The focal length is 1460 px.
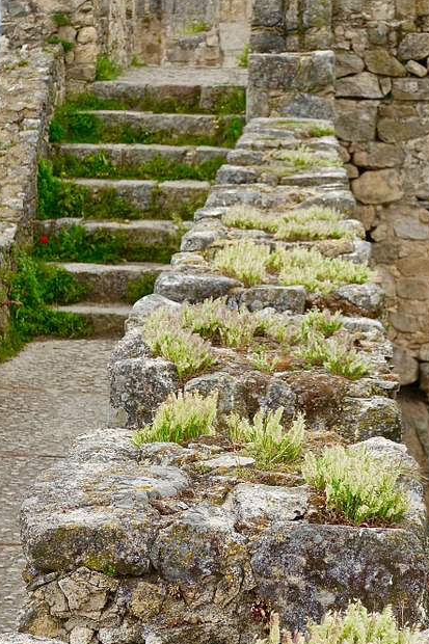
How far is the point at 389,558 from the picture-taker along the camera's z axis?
2510mm

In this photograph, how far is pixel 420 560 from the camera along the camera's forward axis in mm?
2523

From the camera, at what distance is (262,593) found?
2.54 metres

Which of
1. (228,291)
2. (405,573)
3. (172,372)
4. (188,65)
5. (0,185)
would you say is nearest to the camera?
(405,573)

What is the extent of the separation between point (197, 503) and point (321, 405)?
2.39ft

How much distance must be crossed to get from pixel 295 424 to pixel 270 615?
0.69 m

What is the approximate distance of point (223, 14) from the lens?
15.0m

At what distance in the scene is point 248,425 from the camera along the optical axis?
3.17 meters

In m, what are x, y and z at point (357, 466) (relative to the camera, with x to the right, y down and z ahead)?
(0.27, 0.28, 2.80)

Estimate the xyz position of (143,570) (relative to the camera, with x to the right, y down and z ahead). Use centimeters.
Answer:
(-12, 43, 259)

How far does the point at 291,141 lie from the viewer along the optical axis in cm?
774

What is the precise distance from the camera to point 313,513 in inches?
106

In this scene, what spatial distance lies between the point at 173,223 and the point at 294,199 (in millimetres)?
2329

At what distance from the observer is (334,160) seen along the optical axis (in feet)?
23.9

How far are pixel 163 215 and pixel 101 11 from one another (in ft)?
6.66

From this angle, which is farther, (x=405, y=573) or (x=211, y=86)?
(x=211, y=86)

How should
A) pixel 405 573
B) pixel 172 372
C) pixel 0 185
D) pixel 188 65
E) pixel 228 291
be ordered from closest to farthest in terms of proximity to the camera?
pixel 405 573 < pixel 172 372 < pixel 228 291 < pixel 0 185 < pixel 188 65

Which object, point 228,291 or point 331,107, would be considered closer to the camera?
point 228,291

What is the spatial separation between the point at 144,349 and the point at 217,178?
3.09 metres

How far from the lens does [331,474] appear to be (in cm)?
277

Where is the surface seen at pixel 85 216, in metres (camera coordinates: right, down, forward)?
(-0.77, -0.63, 8.74)

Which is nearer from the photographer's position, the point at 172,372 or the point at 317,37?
the point at 172,372

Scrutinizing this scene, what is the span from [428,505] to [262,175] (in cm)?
387
